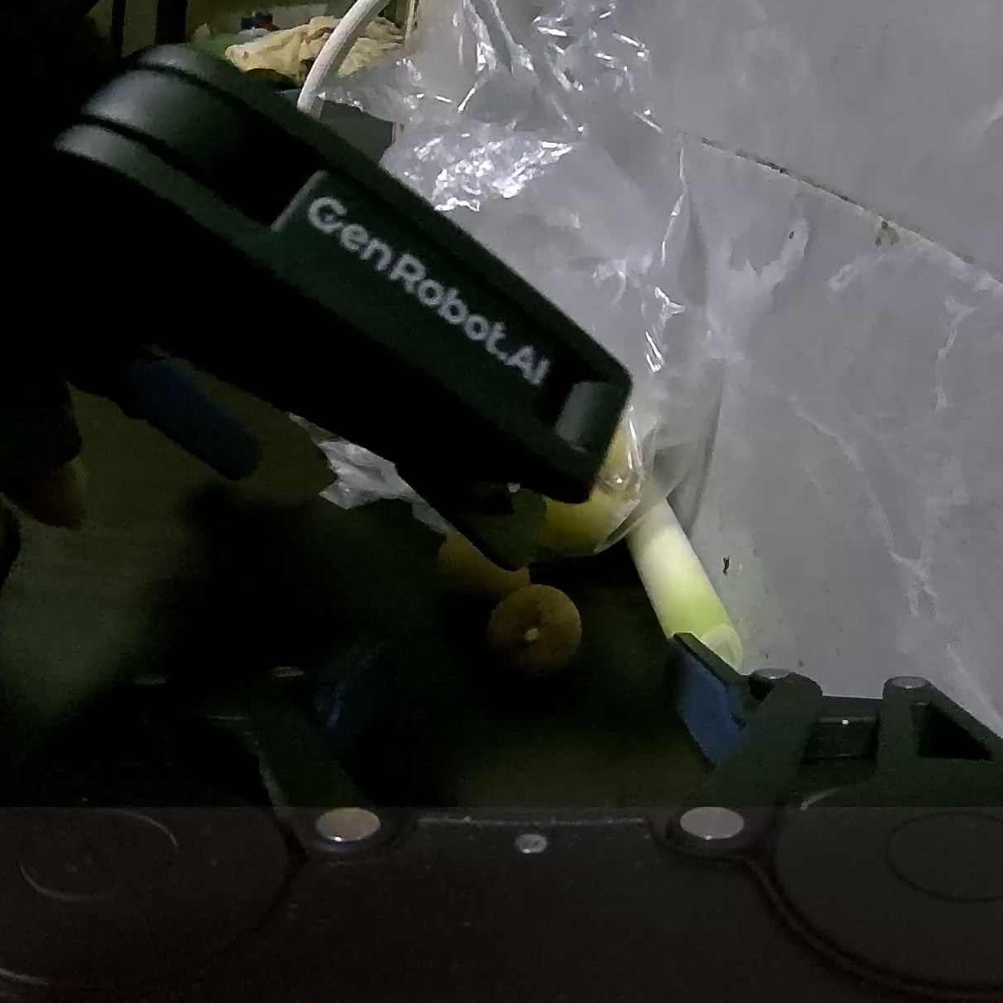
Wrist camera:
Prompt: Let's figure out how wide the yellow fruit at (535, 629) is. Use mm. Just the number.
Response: 26

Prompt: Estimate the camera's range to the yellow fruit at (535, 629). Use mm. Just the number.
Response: 167

